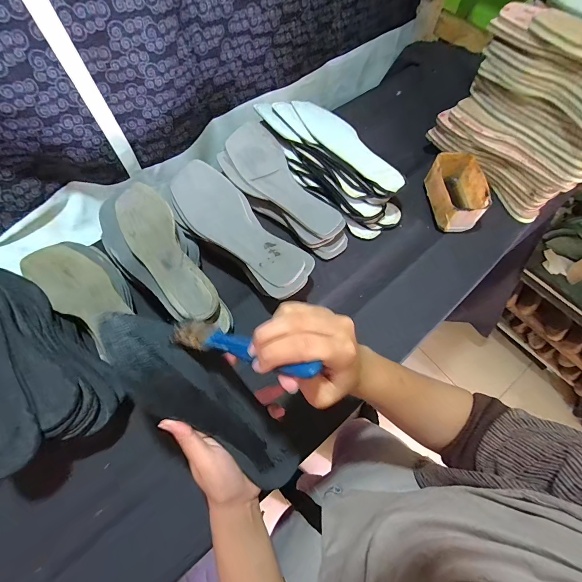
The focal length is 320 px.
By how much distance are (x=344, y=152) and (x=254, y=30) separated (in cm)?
35.7

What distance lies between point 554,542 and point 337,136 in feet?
1.919

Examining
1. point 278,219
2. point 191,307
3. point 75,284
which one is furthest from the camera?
point 278,219

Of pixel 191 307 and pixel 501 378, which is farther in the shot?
pixel 501 378

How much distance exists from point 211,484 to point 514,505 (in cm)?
24.4

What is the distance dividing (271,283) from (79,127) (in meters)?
0.426

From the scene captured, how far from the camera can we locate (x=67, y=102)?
0.500 meters

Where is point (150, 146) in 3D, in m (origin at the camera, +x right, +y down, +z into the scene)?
(-0.281, -0.288, 0.640)

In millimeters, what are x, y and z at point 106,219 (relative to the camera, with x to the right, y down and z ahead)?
(-267, -104, 462)

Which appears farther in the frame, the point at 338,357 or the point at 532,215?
the point at 532,215

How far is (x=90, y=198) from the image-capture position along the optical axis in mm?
684

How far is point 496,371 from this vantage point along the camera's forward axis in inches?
57.37

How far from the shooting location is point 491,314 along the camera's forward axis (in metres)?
1.139

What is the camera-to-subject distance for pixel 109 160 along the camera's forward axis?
0.598 m

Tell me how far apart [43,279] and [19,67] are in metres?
0.291

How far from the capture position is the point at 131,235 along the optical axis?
1.490 feet

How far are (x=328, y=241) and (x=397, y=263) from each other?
144 millimetres

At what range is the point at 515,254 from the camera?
864 mm

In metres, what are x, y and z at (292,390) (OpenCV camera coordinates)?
(0.001, 0.068, 0.214)

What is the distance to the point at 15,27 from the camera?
1.365ft

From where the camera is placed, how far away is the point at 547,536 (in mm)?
199

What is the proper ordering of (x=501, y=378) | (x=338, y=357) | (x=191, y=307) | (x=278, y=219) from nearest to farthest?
(x=338, y=357)
(x=191, y=307)
(x=278, y=219)
(x=501, y=378)

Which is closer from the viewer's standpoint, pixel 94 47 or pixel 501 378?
pixel 94 47
